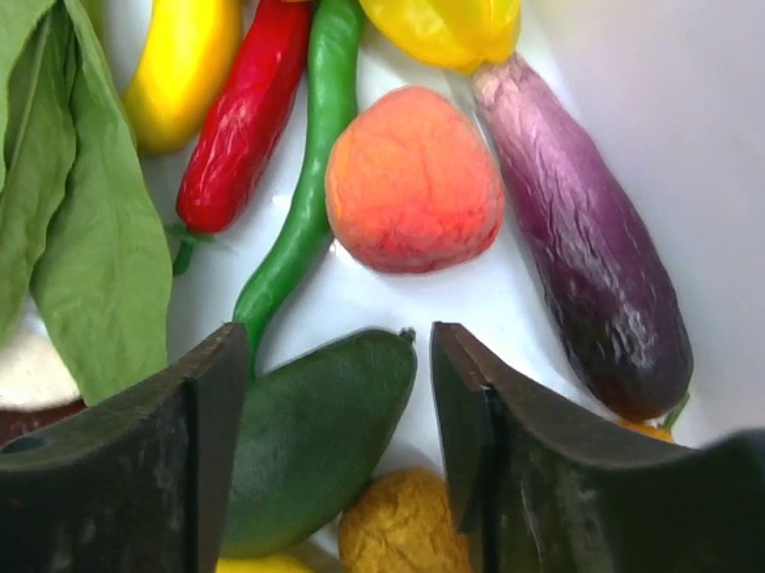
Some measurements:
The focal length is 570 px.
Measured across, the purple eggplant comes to 3.9 centimeters.
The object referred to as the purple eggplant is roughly 14.6 centimeters long.
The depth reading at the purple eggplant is 19.9 centimeters.
